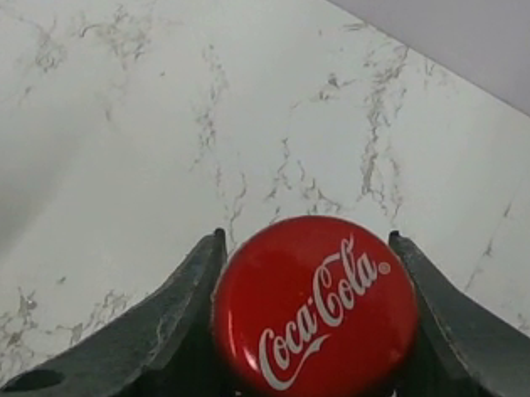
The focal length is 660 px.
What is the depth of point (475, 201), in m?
0.378
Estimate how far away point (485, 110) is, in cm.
40.3
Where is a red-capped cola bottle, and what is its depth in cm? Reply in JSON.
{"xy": [313, 296], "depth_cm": 9.8}
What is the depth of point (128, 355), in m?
0.084
